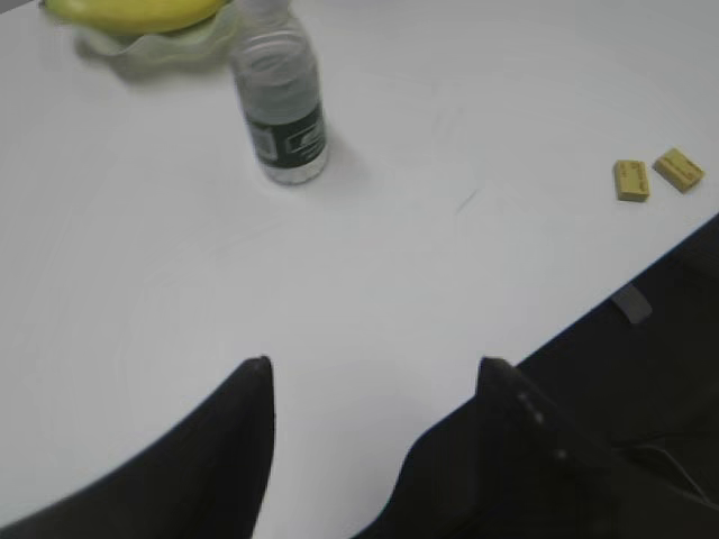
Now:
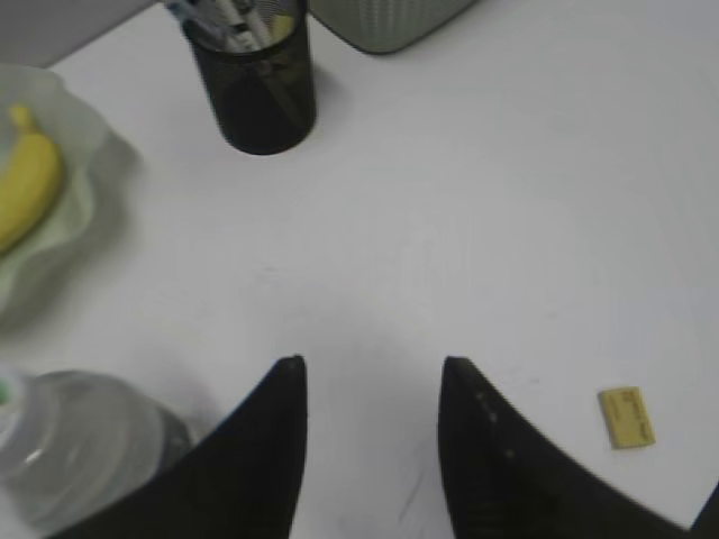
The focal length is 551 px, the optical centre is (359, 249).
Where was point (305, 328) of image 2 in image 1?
[397, 100]
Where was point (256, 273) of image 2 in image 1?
[367, 64]
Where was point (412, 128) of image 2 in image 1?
out of view
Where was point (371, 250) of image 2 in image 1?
[453, 63]
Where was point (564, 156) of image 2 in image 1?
[612, 25]
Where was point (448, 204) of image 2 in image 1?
[517, 43]
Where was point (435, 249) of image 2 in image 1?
[501, 68]
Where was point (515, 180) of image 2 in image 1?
[571, 35]
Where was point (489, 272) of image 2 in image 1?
[539, 87]
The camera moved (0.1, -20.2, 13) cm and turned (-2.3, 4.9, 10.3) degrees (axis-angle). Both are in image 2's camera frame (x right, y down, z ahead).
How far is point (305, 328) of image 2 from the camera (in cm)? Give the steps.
Match in image 1: (397, 100)
Lens distortion: small
Corrected for the turn = (397, 100) rotated by (2.3, -4.9, -10.3) degrees = (321, 76)
Parallax in y = 76 - 328 = -252 px
Pixels from centre = 76 - 249 = -173 px
Depth = (focal length × move down - pixels from centre × move ahead) / parallax = (551 × (-20.2) - (-173) × 13) / (-252) = (-11130.2 - (-2249)) / (-252) = -8881.2 / (-252) = 35.2 cm
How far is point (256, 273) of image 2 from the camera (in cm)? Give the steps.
Match in image 1: (367, 64)
Lens distortion: small
Corrected for the turn = (367, 64) rotated by (2.3, -4.9, -10.3) degrees = (284, 44)
Parallax in y = 44 - 273 = -229 px
Pixels from centre = 44 - 249 = -205 px
Depth = (focal length × move down - pixels from centre × move ahead) / parallax = (551 × (-20.2) - (-205) × 13) / (-229) = (-11130.2 - (-2665)) / (-229) = -8465.2 / (-229) = 37.0 cm
